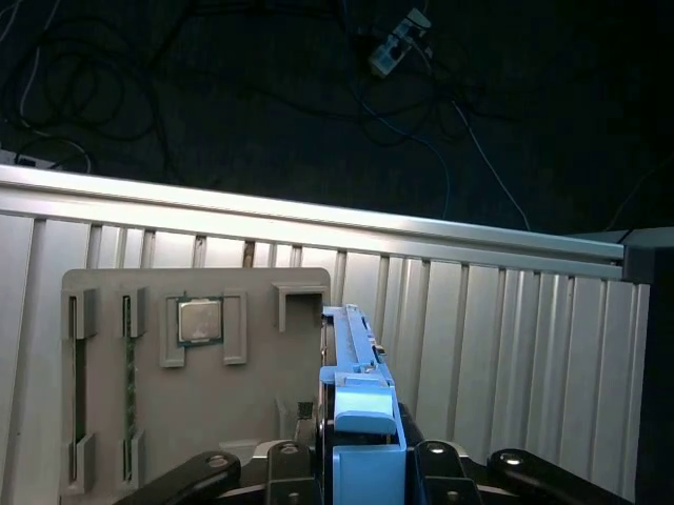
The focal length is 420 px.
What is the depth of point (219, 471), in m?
0.099
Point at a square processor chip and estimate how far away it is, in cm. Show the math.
Position in the image: (197, 322)
Opposite edges: (200, 299), (200, 343)
Span in the image = 343 - 299 = 44 px
Physical span: about 3.5 cm
Distance = focal length * physical span / span in the image = 420 * 3.5 / 44 = 33.4 cm
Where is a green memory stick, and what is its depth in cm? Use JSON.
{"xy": [130, 364], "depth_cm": 31.9}
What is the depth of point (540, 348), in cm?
40.9
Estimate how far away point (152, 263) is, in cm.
33.2
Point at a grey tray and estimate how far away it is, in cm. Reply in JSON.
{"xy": [262, 421], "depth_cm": 34.1}
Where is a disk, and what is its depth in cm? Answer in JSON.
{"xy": [352, 354], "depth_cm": 15.9}
